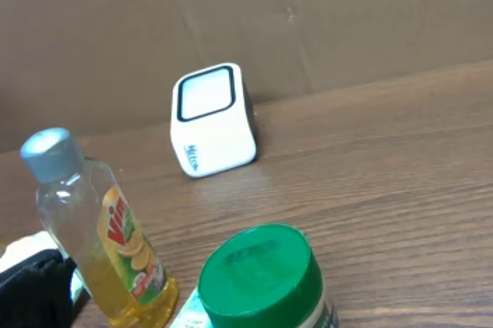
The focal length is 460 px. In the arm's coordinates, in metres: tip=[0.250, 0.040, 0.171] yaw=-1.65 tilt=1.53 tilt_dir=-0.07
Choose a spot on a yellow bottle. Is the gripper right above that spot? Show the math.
Yellow bottle: pixel (103, 237)
Where the gripper would land: below the image
Error right in the image ~ -0.175 m
Error up in the image ~ 0.163 m
Image right, in the arm's axes = (cos(yaw), sin(yaw)) = (cos(-1.65), sin(-1.65)) = (-0.079, -0.997)
Image up, in the arm's axes = (-sin(yaw), cos(yaw)) = (0.997, -0.079)
Move = error right * image right + error up * image up = -0.175 * (-0.079, -0.997) + 0.163 * (0.997, -0.079) = (0.176, 0.162) m
New position = tip + move = (0.250, 0.040) + (0.176, 0.162) = (0.426, 0.202) m
Length of the move = sqrt(0.176**2 + 0.162**2) = 0.239 m
Lined up (within 0.02 m)? 0.239 >= 0.02, so no
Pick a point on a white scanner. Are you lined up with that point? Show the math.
White scanner: pixel (211, 121)
Where the gripper would land: below the image
Error right in the image ~ -0.157 m
Error up in the image ~ 0.379 m
Image right, in the arm's axes = (cos(yaw), sin(yaw)) = (cos(-1.65), sin(-1.65)) = (-0.079, -0.997)
Image up, in the arm's axes = (-sin(yaw), cos(yaw)) = (0.997, -0.079)
Move = error right * image right + error up * image up = -0.157 * (-0.079, -0.997) + 0.379 * (0.997, -0.079) = (0.390, 0.127) m
New position = tip + move = (0.250, 0.040) + (0.390, 0.127) = (0.640, 0.167) m
Length of the move = sqrt(0.390**2 + 0.127**2) = 0.410 m
Lined up (within 0.02 m)? 0.410 >= 0.02, so no
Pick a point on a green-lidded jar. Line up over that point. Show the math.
Green-lidded jar: pixel (267, 288)
Where the gripper would land: below the image
Error right in the image ~ -0.054 m
Error up in the image ~ 0.098 m
Image right, in the arm's axes = (cos(yaw), sin(yaw)) = (cos(-1.65), sin(-1.65)) = (-0.079, -0.997)
Image up, in the arm's axes = (-sin(yaw), cos(yaw)) = (0.997, -0.079)
Move = error right * image right + error up * image up = -0.054 * (-0.079, -0.997) + 0.098 * (0.997, -0.079) = (0.102, 0.046) m
New position = tip + move = (0.250, 0.040) + (0.102, 0.046) = (0.352, 0.086) m
Length of the move = sqrt(0.102**2 + 0.046**2) = 0.112 m
Lined up already (within 0.02 m)? 0.112 >= 0.02, so no
